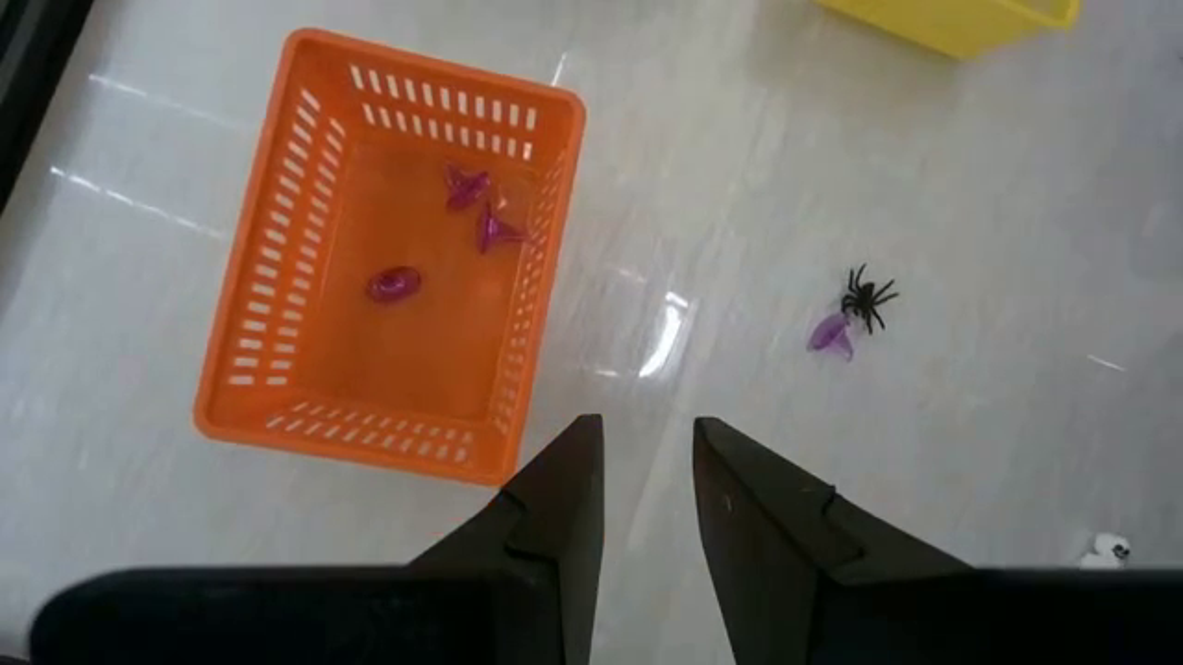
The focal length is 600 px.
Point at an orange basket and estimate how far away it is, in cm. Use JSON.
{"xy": [355, 379], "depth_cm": 26.6}
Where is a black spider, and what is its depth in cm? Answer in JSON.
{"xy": [864, 298], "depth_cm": 30.2}
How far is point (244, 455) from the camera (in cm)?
26.2
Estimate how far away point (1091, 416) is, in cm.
31.7
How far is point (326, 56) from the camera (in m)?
0.225
